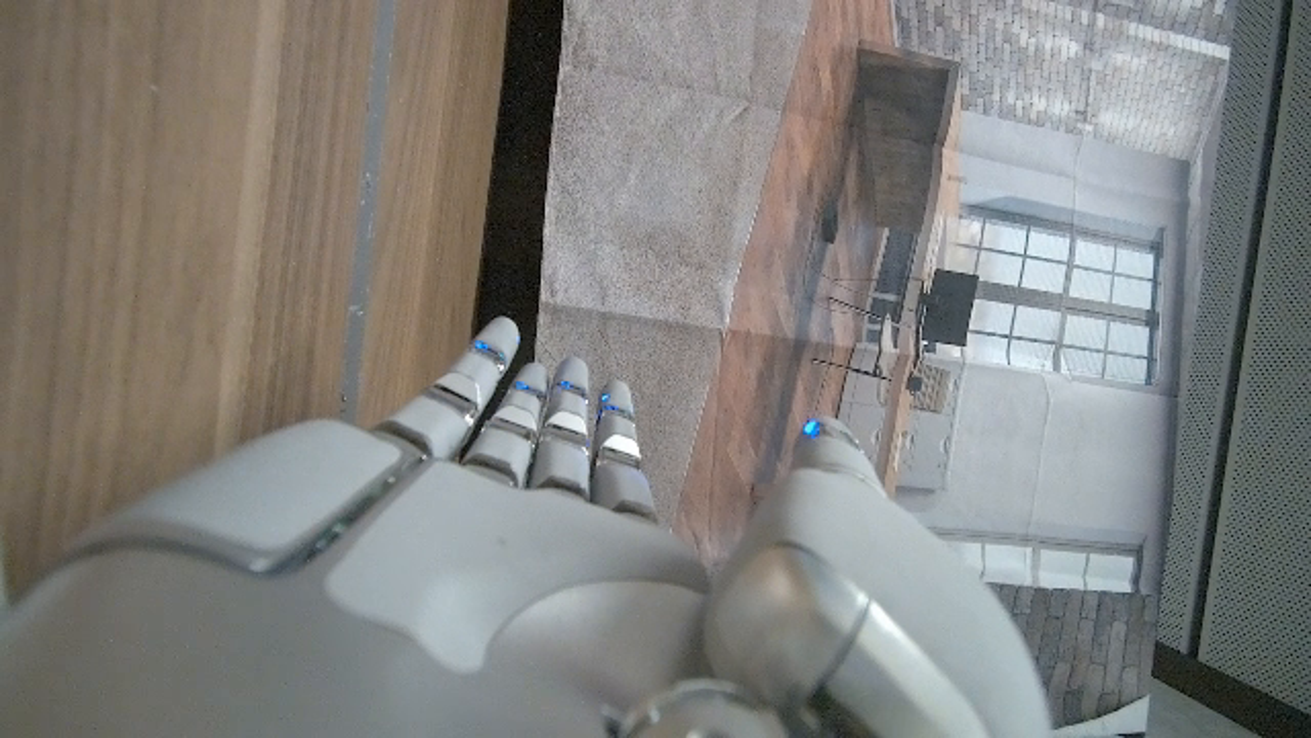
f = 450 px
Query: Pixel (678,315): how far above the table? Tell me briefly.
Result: Relative to the table, the height of pixel (678,315) is 211 mm.
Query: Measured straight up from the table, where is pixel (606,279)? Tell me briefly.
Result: Measured up from the table, pixel (606,279) is at 133 mm.
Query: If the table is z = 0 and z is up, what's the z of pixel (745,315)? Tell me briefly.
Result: Pixel (745,315) is 283 mm above the table.
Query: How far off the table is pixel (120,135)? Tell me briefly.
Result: Relative to the table, the height of pixel (120,135) is 0 mm.
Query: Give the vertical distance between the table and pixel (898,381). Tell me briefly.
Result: Measured up from the table, pixel (898,381) is at 472 mm.
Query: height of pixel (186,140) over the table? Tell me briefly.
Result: Measured up from the table, pixel (186,140) is at 0 mm.
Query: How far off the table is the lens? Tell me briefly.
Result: The camera is 125 mm above the table.
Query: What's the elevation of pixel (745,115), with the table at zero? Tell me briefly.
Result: Relative to the table, the height of pixel (745,115) is 255 mm.
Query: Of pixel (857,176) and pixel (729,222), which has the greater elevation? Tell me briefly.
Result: Of pixel (857,176) and pixel (729,222), pixel (857,176) is higher.
